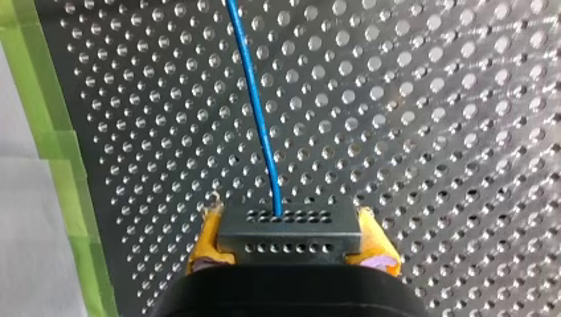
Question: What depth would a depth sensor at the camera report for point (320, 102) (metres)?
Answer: About 0.298 m

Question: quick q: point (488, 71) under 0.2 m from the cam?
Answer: No

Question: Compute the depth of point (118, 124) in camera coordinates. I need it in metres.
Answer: About 0.354 m

